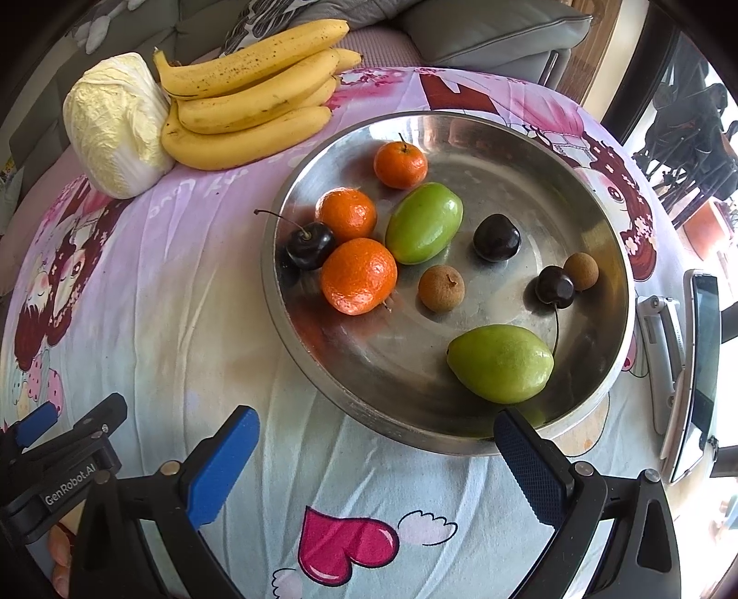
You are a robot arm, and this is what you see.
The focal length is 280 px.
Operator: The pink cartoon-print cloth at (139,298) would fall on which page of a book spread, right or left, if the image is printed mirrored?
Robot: Right.
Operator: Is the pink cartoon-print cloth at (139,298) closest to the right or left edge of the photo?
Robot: Left.
